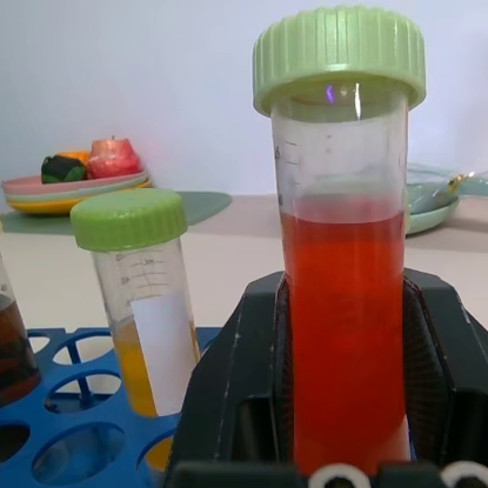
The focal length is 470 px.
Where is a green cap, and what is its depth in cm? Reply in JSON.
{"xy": [122, 220], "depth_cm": 12.9}
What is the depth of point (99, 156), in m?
0.692
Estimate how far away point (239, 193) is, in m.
0.704
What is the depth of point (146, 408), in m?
0.150
